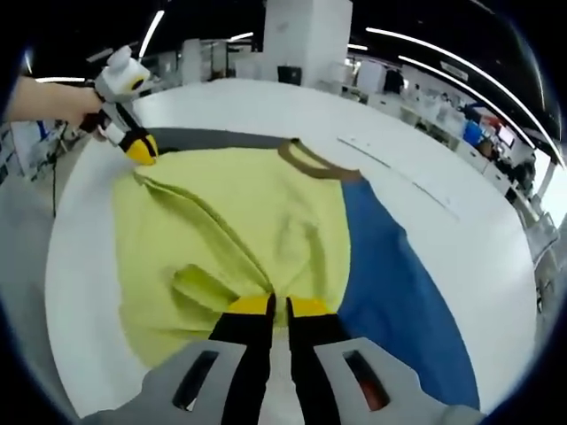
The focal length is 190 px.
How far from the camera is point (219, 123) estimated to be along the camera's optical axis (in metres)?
0.385

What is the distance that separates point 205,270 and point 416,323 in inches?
7.02

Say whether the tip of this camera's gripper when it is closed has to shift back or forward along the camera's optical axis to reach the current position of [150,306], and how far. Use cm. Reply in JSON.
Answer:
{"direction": "back", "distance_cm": 2.4}

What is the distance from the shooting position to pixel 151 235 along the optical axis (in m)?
0.148

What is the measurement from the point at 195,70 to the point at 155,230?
6.347 m

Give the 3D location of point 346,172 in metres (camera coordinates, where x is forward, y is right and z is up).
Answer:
(0.244, 0.092, 0.057)

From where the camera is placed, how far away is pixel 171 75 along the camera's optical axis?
3.678 m

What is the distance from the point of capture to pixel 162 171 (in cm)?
22.5

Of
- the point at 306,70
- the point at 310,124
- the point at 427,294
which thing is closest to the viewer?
the point at 427,294

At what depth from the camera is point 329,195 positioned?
207mm

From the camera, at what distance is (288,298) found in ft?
0.346

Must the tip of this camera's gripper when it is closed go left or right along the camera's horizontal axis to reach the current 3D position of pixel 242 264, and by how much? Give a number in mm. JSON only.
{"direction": "left", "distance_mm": 41}

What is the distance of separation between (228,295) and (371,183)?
233 millimetres

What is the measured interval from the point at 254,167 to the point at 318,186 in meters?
0.088

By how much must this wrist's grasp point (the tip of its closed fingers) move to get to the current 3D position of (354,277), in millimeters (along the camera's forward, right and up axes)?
(10, 49, 3)

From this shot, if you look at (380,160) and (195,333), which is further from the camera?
(380,160)

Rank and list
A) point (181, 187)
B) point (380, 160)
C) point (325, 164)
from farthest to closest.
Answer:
point (380, 160), point (325, 164), point (181, 187)

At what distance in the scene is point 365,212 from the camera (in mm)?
194

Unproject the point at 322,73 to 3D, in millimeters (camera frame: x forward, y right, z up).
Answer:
(2213, 643, 2106)

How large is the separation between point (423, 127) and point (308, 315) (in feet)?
14.849

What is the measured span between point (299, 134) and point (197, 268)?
0.317 metres

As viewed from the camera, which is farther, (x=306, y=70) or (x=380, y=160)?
(x=306, y=70)

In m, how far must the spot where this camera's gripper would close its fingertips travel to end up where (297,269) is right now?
0.017

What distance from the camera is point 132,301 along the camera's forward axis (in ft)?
0.338

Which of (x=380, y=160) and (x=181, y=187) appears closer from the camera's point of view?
(x=181, y=187)

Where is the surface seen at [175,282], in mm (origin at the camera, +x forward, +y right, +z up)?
(121, -80, -53)

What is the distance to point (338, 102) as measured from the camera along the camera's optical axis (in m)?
0.707
